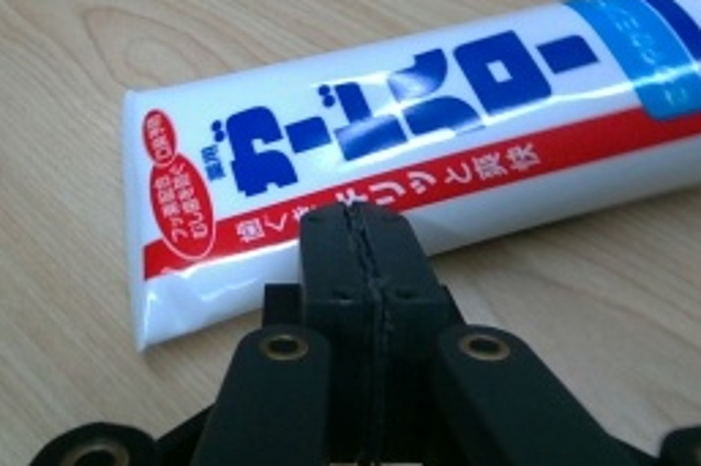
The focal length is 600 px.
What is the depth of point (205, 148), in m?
0.119
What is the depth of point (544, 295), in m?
0.120
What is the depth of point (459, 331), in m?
0.073
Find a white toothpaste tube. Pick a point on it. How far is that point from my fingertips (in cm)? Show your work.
Where the fingertips would meet: at (345, 246), depth ~ 11.2 cm
White toothpaste tube: at (505, 123), depth ~ 10.9 cm
Ahead = object depth - fingertip depth = 10.9 - 11.2 = -0.3 cm
Right of the fingertips ~ 2.9 cm
Down from the fingertips ~ -2.3 cm
Total distance = sqrt(ahead**2 + right**2 + down**2) = sqrt((-0.3)**2 + 2.9**2 + (-2.3)**2) = 3.7 cm
